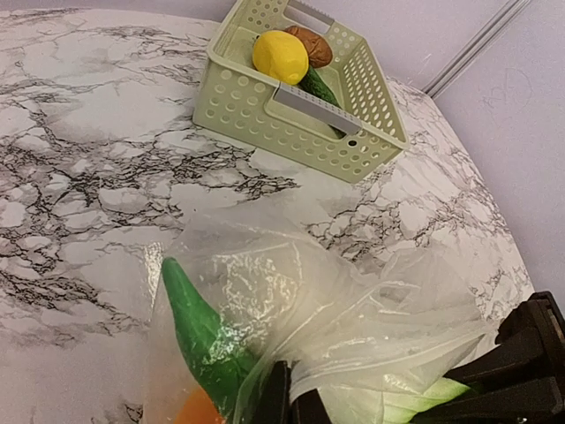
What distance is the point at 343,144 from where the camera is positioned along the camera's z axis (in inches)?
10.91

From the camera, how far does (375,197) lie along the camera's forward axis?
0.34m

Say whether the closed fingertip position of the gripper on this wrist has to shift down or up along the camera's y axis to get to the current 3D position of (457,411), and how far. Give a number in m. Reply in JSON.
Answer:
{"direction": "down", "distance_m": 0.042}

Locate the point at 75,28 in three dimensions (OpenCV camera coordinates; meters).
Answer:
(-0.270, -0.240, 0.258)

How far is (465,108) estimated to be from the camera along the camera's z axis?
0.66 m

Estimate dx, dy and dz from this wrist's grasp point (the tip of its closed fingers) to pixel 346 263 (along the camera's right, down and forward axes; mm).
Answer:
(52, -12, 171)

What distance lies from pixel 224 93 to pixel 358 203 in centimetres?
18.3

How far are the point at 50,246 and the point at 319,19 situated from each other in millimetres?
466

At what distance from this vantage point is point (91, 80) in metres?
0.24

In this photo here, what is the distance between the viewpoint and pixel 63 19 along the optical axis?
25.6 cm

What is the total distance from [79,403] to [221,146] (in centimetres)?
24.0

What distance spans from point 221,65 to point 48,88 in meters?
0.18

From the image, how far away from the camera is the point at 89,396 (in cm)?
12.9

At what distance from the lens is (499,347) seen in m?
0.12

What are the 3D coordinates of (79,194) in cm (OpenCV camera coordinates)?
(-15.6, -1.7, 18.5)

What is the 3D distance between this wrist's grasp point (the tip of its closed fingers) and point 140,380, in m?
0.12

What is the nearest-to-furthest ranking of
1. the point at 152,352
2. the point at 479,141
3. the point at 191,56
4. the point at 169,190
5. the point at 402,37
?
1. the point at 152,352
2. the point at 169,190
3. the point at 191,56
4. the point at 402,37
5. the point at 479,141

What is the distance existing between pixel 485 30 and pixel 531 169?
1.237 feet

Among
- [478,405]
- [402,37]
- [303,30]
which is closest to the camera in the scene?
[478,405]

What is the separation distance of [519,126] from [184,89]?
0.72 metres

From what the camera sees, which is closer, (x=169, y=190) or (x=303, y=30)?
(x=169, y=190)

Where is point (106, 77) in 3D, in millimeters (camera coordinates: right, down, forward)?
(-189, -146, 247)

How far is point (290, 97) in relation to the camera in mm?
221

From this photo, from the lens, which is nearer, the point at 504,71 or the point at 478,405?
the point at 478,405

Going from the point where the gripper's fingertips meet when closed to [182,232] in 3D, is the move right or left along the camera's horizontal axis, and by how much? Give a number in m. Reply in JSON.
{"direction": "left", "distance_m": 0.080}

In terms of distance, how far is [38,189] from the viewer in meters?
0.17

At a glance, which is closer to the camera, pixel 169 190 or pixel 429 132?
pixel 169 190
